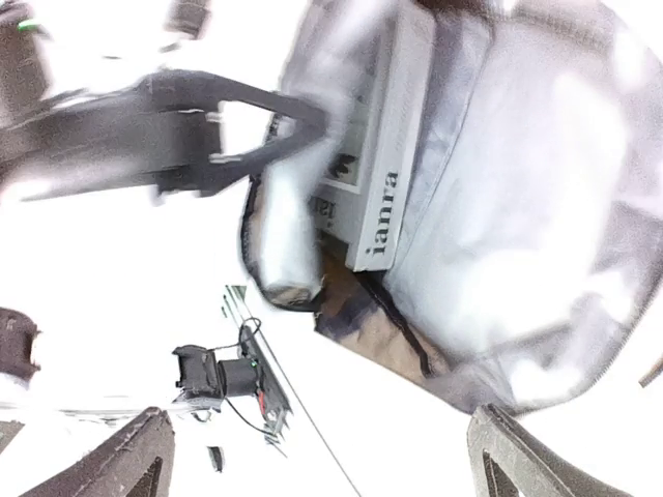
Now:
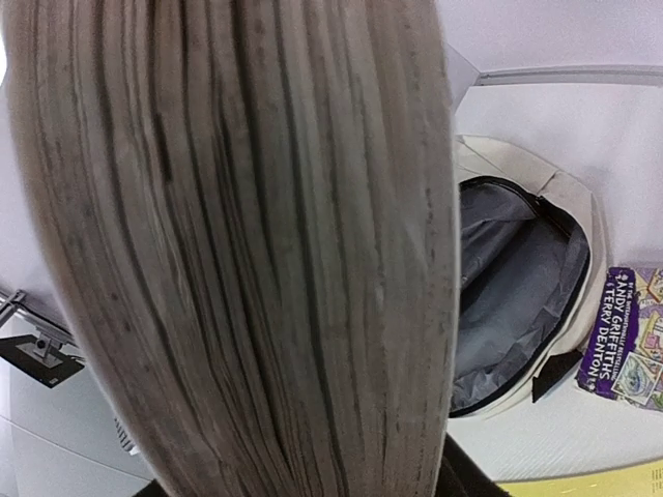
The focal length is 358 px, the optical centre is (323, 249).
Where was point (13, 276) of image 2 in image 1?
out of view
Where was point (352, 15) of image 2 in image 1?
out of view
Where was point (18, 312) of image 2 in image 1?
out of view
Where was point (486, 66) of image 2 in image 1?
out of view
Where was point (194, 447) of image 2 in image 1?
moved
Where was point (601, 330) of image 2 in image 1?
out of view
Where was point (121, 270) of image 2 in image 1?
out of view
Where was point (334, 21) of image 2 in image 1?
out of view
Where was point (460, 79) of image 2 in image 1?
out of view
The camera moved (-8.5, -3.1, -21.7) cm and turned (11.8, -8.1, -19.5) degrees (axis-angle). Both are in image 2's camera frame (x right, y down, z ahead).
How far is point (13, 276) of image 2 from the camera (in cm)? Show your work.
Match in image 1: out of view, so can't triangulate
Depth by eye ~ 67.2 cm
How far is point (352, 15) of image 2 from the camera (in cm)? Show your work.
Match in image 1: out of view, so can't triangulate
Depth by eye ~ 4.7 cm
